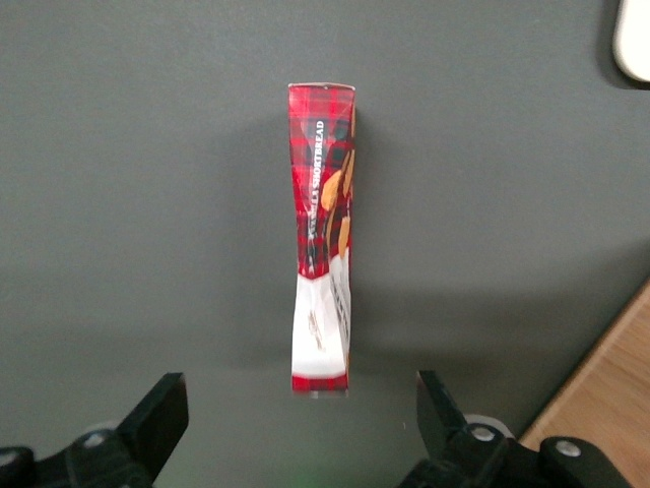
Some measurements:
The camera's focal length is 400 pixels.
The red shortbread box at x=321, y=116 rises 114 mm from the table.
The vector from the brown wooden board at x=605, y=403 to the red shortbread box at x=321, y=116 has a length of 335 mm.
